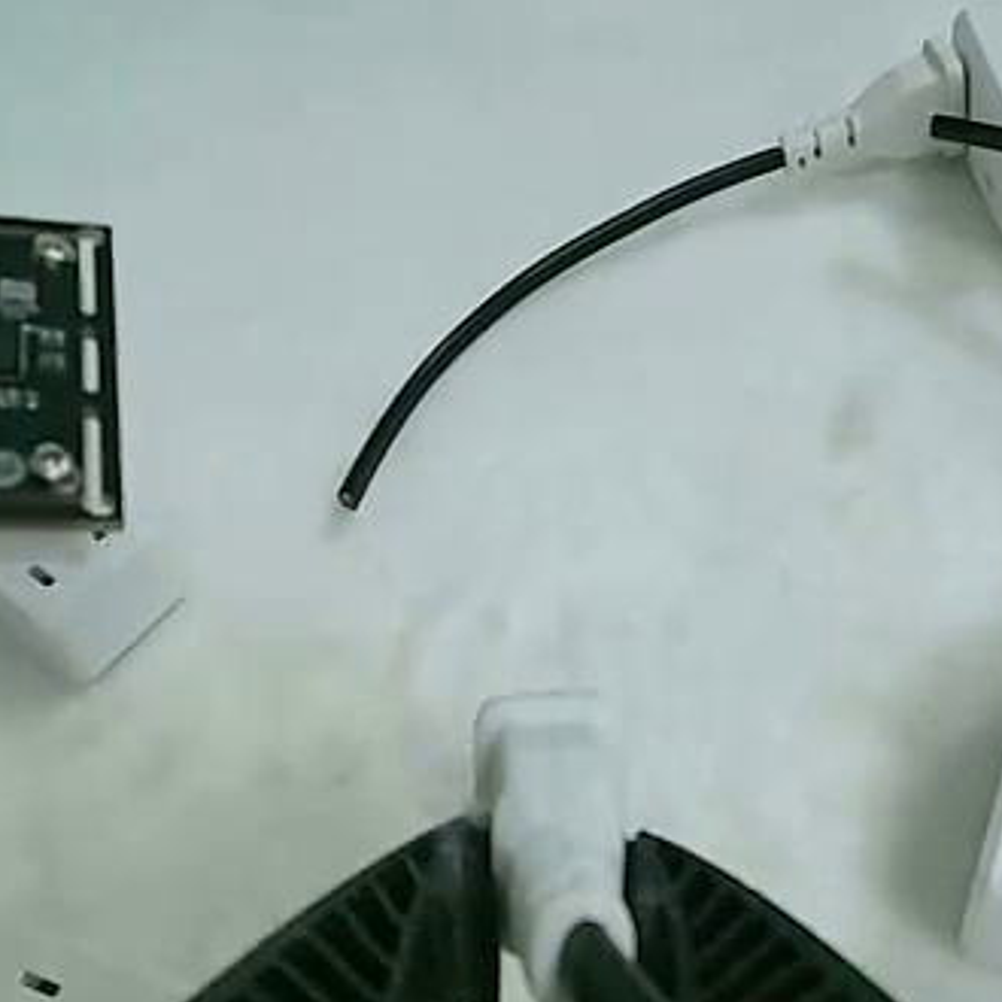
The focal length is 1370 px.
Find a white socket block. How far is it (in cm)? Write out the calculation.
Pixel: (83, 608)
Opposite edges: (9, 628), (183, 589)
Apparent size = sqrt((183 - 9)**2 + (628 - 589)**2) = 178 px
Physical size ~ 3.1 cm
Depth = focal length * physical size / apparent size = 1370 * 3.1 / 178 = 23.9 cm
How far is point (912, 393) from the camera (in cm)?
26.6
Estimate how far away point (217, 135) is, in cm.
33.7
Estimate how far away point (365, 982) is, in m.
0.110
